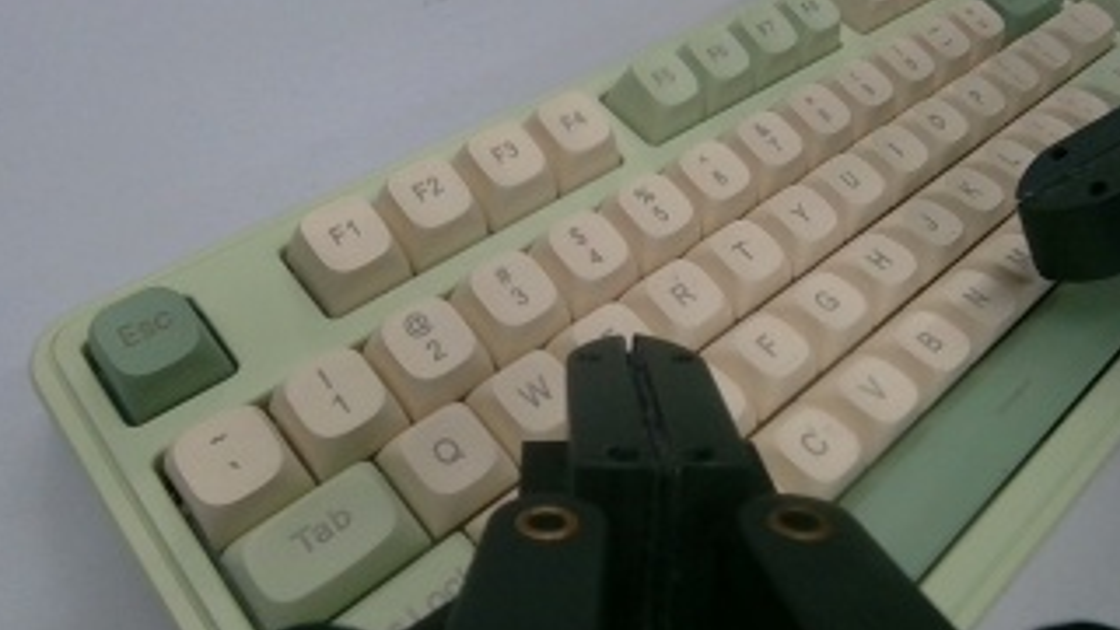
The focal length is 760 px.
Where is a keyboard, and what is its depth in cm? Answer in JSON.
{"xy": [736, 201], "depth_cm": 16.6}
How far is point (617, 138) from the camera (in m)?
0.18
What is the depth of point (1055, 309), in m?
0.16
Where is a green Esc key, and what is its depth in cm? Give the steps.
Position in the image: (159, 358)
Edge pixels: (127, 300), (183, 401)
Apparent size = √((183 - 127)² + (401 - 300)²) = 115 px
Physical size ≈ 1.9 cm
Distance from the camera = focal length × physical size / apparent size = 760 × 1.9 / 115 = 12.6 cm
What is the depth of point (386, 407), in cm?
12.7
